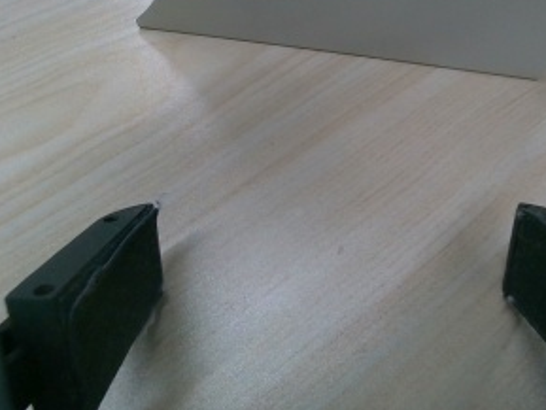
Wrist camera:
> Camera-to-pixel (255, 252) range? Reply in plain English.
Estimated at 4.3 inches.
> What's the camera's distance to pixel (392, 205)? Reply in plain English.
Approximately 4.5 inches.
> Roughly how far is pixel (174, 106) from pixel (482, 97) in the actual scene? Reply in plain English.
I'd say 4.0 inches.
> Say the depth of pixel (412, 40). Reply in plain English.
5.2 inches from the camera.
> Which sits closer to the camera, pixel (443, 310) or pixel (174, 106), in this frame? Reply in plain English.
Pixel (443, 310), I think.
